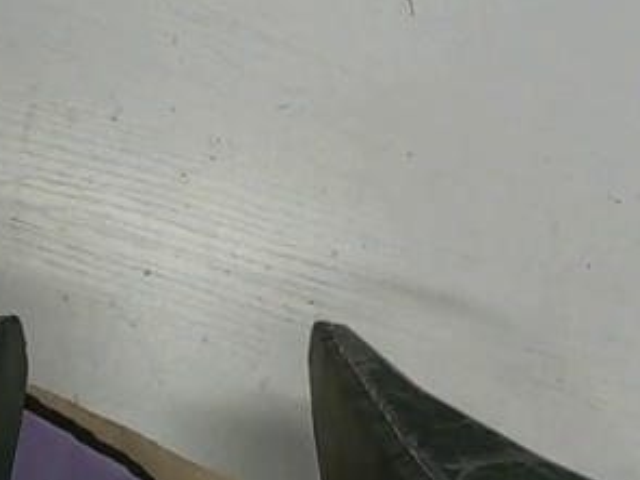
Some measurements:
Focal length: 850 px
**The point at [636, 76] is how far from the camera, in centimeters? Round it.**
about 43 cm

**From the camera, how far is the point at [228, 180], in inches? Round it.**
about 14 in

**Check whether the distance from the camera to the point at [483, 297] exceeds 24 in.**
no

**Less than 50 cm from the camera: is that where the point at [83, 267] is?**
yes

